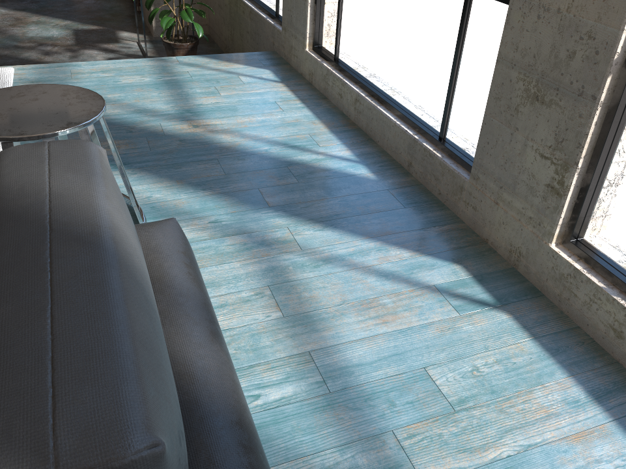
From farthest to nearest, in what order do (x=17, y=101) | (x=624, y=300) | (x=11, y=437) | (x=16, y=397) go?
1. (x=17, y=101)
2. (x=624, y=300)
3. (x=16, y=397)
4. (x=11, y=437)

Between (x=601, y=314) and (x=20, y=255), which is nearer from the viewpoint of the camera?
(x=20, y=255)

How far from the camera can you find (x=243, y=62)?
388 centimetres

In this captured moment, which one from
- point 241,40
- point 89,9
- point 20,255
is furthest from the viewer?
point 89,9

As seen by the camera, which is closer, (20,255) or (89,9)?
(20,255)

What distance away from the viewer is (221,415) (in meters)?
0.99

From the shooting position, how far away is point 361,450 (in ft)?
4.54

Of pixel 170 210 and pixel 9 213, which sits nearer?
pixel 9 213

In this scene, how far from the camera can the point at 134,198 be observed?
2185mm

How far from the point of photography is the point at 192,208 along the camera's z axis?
2.27 m

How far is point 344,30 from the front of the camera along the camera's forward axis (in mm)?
3188

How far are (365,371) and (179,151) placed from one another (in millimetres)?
1536

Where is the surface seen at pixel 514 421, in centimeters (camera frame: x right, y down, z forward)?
(51, 48, 148)

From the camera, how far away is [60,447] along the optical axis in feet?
1.86

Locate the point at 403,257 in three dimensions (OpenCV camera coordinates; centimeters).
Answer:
(32, 8, 207)

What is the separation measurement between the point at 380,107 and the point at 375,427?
1.78 metres

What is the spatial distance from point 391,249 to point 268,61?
2.27 m

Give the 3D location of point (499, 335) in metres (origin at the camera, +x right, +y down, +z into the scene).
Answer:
(0.56, 0.31, 1.75)

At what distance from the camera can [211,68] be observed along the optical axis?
3.73m

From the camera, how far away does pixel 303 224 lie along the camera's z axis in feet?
7.27

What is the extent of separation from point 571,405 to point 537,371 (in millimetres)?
129

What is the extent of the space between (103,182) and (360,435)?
86cm

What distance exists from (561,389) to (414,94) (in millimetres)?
1503
